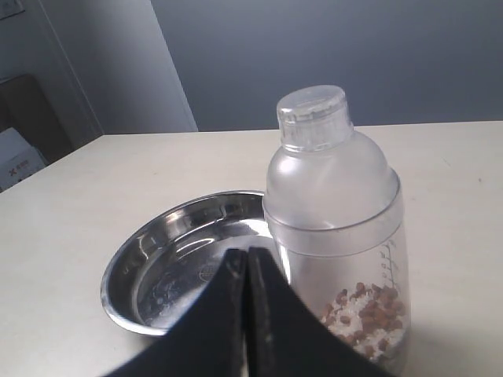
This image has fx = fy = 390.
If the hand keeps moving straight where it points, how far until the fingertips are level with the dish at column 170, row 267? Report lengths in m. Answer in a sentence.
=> Moving straight along its axis, the tool tip reaches the level of the dish at column 170, row 267 after 0.212 m.
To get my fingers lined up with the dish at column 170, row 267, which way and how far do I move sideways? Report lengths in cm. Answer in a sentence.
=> To line the gripper up with the dish at column 170, row 267, it needs to move 7.3 cm to the left.
